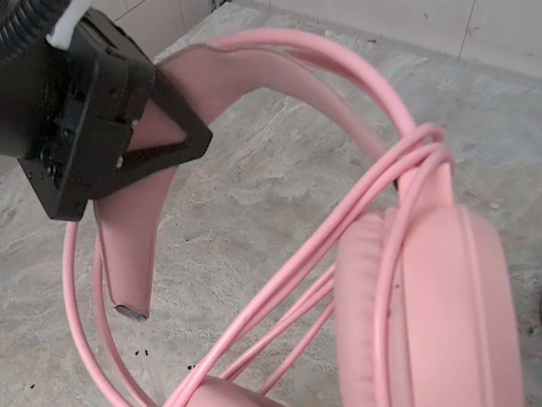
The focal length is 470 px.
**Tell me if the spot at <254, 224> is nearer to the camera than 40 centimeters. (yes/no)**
no

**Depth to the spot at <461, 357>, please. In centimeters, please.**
Looks like 12.8 centimeters.

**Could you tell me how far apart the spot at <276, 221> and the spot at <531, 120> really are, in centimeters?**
It's about 28.4 centimeters.

